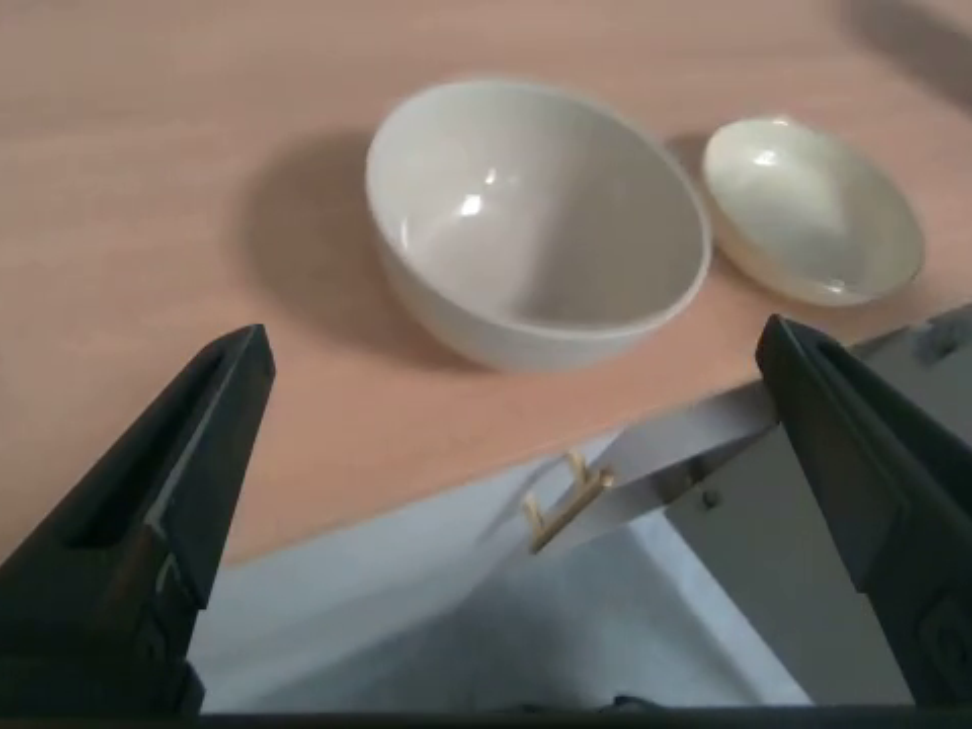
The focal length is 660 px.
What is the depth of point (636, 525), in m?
1.127
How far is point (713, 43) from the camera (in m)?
0.463
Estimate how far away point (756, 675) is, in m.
1.043
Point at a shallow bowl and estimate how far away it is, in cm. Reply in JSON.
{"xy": [815, 209], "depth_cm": 37.4}
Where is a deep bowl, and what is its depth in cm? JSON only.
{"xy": [531, 223], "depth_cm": 31.1}
